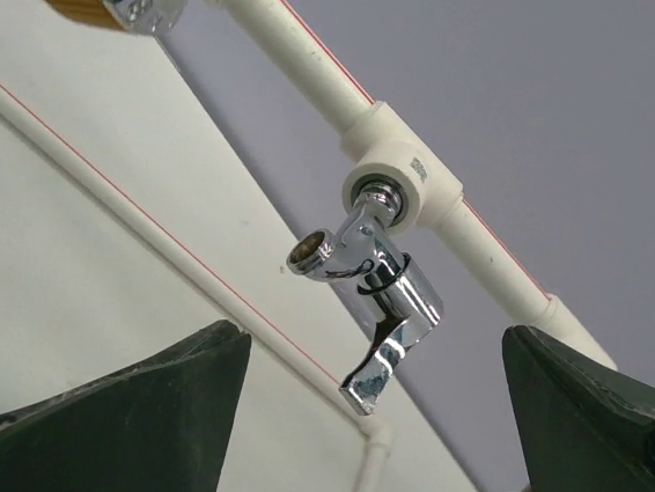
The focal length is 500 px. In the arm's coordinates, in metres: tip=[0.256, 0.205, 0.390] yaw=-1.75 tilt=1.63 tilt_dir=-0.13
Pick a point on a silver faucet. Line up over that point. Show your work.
Silver faucet: pixel (373, 298)
Where the gripper would land: below the image
Offset right in the image ~ 0.021 m
Offset up in the image ~ 0.038 m
Image right, in the arm's axes = (cos(yaw), sin(yaw)) = (cos(-1.75), sin(-1.75)) = (-0.178, -0.984)
Image up, in the arm's axes = (-sin(yaw), cos(yaw)) = (0.984, -0.178)
Move = offset right * image right + offset up * image up = 0.021 * (-0.178, -0.984) + 0.038 * (0.984, -0.178) = (0.034, -0.027) m
Target = tip + move = (0.256, 0.205) + (0.034, -0.027) = (0.290, 0.178) m
Length of the move = sqrt(0.034**2 + (-0.027)**2) = 0.043 m
Already lined up (within 0.02 m)? 0.043 >= 0.02, so no
